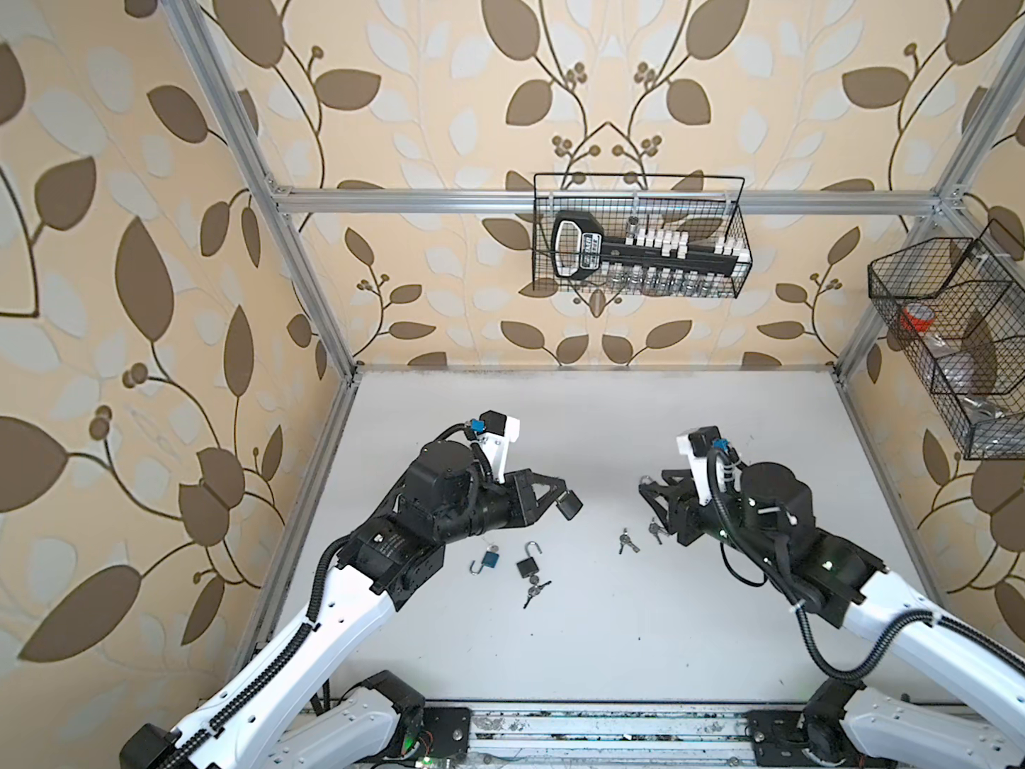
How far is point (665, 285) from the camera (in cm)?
90.0
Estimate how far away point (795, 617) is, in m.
0.533
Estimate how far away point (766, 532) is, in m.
0.571
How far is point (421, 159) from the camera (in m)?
0.907
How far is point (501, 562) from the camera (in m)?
0.942
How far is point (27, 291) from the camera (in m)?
0.542
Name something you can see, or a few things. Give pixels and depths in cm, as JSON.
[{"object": "large padlock key bunch", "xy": [535, 587], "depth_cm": 89.2}, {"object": "large black padlock", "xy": [526, 568], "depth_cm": 91.6}, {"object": "aluminium frame horizontal bar", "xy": [287, 201], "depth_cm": 92.9}, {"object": "black socket holder tool", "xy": [580, 247], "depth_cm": 85.7}, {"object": "blue padlock", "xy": [490, 559], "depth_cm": 92.9}, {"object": "red item in basket", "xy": [917, 317], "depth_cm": 89.9}]
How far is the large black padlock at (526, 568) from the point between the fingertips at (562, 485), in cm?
27.8
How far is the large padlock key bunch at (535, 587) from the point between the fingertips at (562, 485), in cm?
27.6
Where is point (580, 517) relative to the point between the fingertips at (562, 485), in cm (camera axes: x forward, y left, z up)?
-0.2, -2.4, -4.3
